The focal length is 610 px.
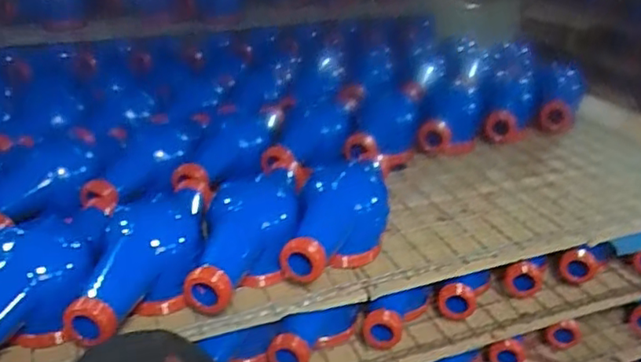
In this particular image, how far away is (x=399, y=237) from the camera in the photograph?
0.674 m

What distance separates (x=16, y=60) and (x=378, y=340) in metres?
0.804

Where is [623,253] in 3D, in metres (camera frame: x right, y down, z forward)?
(0.339, 0.080, 0.680)

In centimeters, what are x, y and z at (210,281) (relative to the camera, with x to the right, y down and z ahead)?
(-9.2, 8.4, 50.7)

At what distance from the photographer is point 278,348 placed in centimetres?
57.4

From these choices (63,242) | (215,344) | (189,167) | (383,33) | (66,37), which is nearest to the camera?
(63,242)

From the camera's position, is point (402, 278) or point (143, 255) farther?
point (402, 278)

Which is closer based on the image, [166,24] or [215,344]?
[215,344]

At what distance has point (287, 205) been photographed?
58.2cm

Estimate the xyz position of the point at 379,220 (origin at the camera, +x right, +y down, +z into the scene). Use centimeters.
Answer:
(5.8, 3.9, 60.2)

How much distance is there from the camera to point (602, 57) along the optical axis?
4.833ft

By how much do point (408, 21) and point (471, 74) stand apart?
1.475ft

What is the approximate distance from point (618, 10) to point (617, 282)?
92.4cm

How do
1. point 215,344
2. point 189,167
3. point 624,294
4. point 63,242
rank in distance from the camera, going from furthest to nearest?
1. point 624,294
2. point 189,167
3. point 215,344
4. point 63,242

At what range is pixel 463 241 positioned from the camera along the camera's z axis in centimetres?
65.4

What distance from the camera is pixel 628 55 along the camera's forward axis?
1.459 metres

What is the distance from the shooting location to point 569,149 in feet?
2.878

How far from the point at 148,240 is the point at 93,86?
0.510 meters

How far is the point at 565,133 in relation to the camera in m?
0.912

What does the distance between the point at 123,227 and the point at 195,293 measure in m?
0.089

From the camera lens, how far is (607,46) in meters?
1.467

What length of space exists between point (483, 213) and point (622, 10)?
0.988 meters

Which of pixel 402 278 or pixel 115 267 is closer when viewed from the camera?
pixel 115 267
